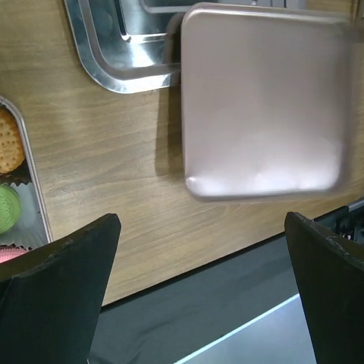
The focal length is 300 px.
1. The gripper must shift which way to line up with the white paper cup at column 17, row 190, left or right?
Left
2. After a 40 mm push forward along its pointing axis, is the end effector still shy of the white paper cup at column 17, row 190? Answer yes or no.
Yes
